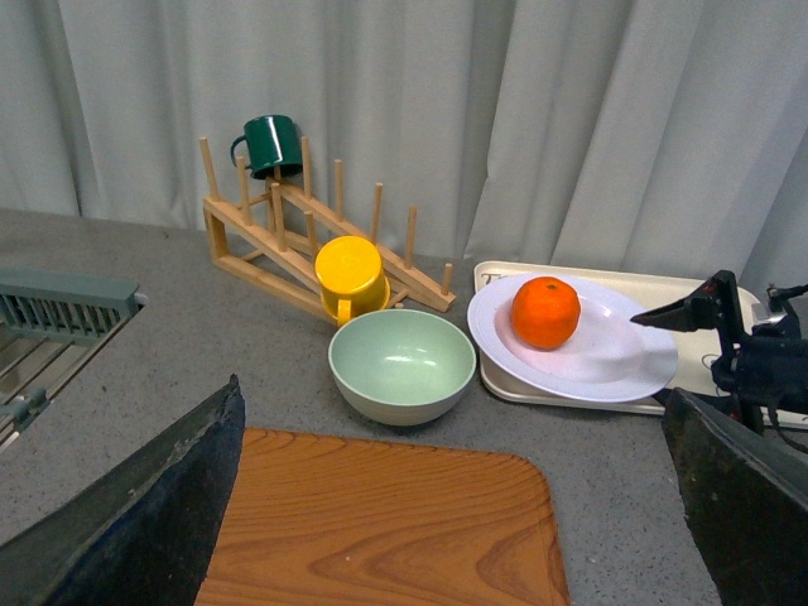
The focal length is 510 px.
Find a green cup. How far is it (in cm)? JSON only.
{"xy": [272, 142], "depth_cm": 66.6}
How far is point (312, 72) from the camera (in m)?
0.642
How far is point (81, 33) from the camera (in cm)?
64.2
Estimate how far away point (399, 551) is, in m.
0.361
